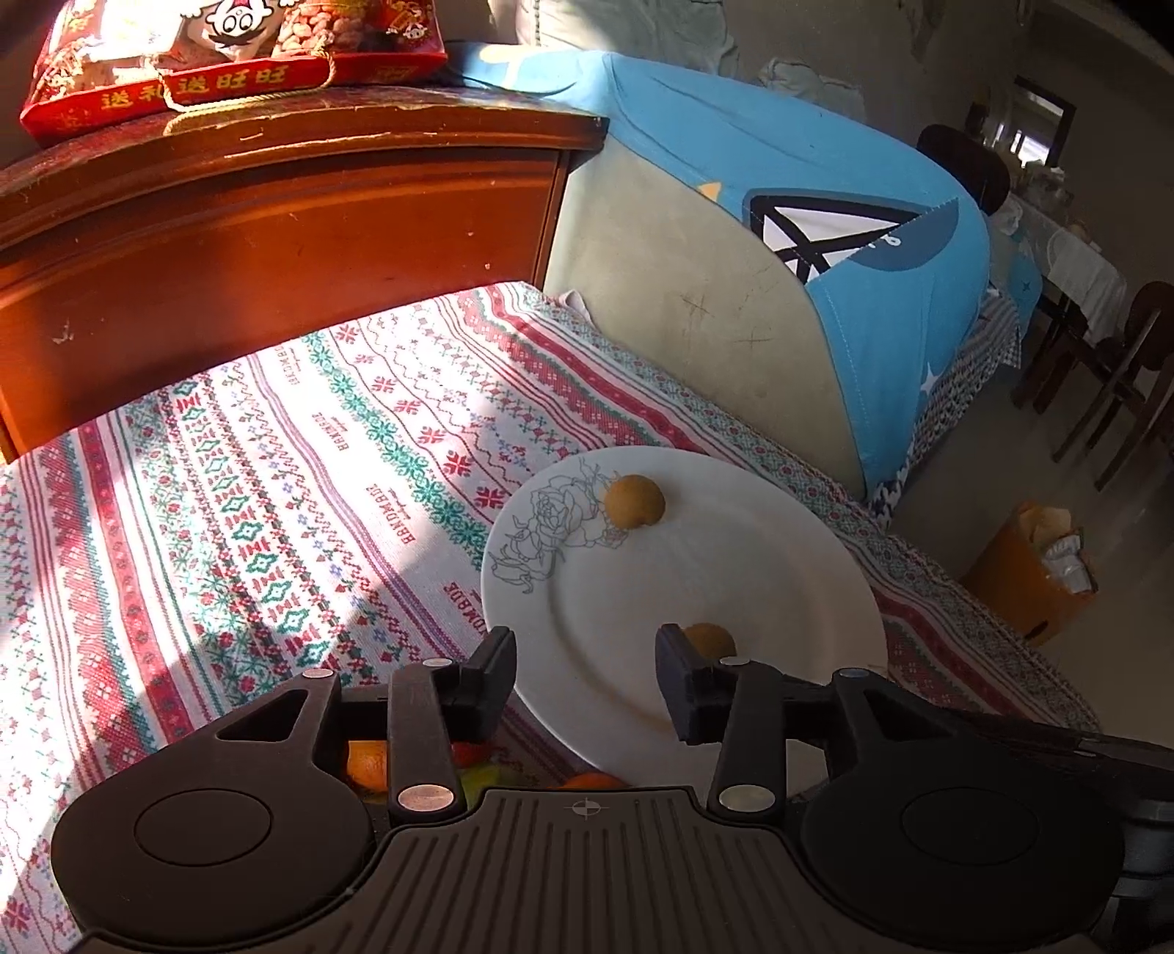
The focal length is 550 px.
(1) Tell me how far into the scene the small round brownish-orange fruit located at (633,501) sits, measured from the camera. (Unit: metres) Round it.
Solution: 0.27
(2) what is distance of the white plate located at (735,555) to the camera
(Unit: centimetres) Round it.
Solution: 28
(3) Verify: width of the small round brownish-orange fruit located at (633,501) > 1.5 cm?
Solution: yes
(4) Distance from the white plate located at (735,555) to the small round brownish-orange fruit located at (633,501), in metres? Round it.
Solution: 0.06
